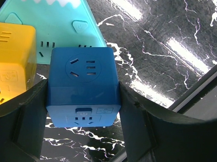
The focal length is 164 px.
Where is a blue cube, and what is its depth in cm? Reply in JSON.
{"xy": [81, 82], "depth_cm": 13.1}
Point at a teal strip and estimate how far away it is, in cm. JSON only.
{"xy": [57, 11], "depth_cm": 15.8}
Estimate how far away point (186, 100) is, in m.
0.311
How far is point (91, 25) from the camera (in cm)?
17.2
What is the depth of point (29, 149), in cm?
9.1
